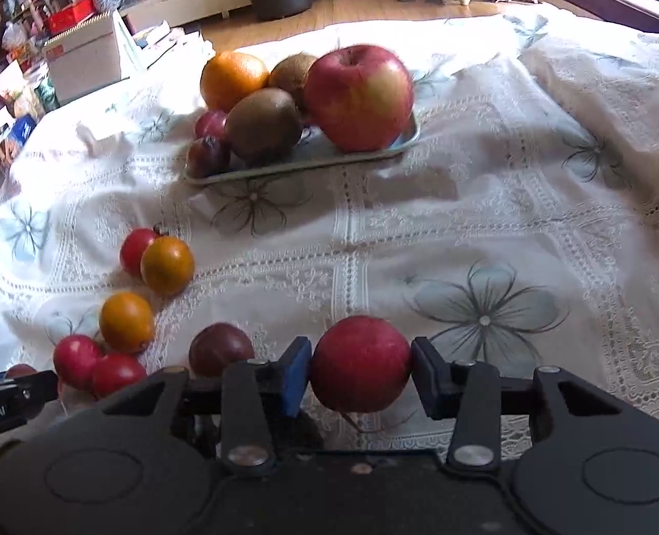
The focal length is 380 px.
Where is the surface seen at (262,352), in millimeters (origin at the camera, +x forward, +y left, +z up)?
(202, 36, -46)

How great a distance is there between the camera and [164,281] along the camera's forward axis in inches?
9.32

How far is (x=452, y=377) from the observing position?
0.093m

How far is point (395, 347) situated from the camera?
0.122 m

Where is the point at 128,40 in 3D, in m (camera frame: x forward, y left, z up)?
(0.673, 0.469, 0.501)

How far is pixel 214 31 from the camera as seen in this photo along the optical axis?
2.055 m

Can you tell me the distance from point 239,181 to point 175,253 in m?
0.077

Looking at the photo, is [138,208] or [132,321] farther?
[138,208]

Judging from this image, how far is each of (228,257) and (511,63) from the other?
12.12 inches

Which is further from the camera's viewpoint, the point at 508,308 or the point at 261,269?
the point at 261,269

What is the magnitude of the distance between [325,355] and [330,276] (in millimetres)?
103

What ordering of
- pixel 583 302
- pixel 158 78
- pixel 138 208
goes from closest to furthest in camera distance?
pixel 583 302 < pixel 138 208 < pixel 158 78

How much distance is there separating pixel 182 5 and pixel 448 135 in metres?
2.810

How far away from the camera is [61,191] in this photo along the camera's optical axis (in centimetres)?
34.1

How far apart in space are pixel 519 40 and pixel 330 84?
449 millimetres

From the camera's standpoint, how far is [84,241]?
0.957 feet

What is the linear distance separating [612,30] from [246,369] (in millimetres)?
711

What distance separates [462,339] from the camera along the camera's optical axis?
17.9 centimetres

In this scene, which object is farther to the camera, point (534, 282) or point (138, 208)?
point (138, 208)

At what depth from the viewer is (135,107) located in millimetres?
425

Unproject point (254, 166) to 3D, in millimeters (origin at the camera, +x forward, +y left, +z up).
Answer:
(280, 57, 76)

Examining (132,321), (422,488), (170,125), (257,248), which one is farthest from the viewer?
(170,125)

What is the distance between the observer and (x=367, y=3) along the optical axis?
1.926 m
